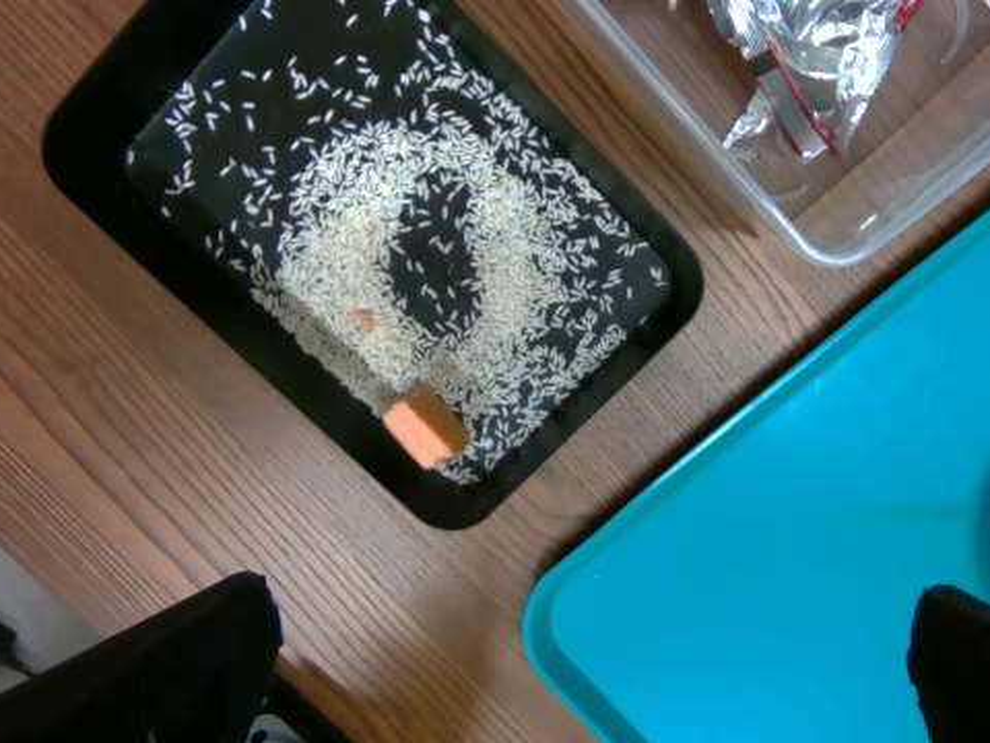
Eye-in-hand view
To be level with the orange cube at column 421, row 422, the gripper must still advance 20.7 cm.
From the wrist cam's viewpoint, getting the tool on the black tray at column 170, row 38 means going up.
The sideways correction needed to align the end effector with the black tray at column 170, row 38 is 19.8 cm left.
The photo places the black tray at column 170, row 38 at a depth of 30.7 cm.
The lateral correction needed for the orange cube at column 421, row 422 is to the left.
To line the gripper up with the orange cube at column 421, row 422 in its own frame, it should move 8.4 cm left and 9.0 cm down.
